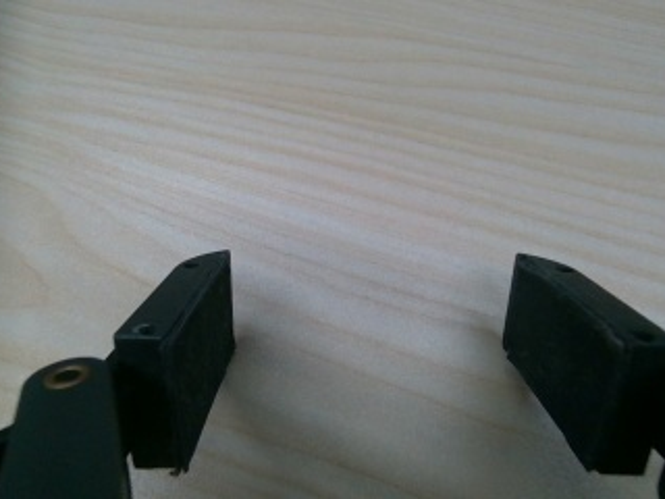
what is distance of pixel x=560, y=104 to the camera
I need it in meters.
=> 0.148 m
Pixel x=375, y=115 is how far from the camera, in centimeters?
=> 14.4 cm
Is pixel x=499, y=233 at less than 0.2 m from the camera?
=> yep
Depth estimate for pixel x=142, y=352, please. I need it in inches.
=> 2.4 in
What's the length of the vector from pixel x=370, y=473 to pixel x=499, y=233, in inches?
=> 2.7 in
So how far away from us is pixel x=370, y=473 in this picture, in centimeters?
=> 9.1 cm
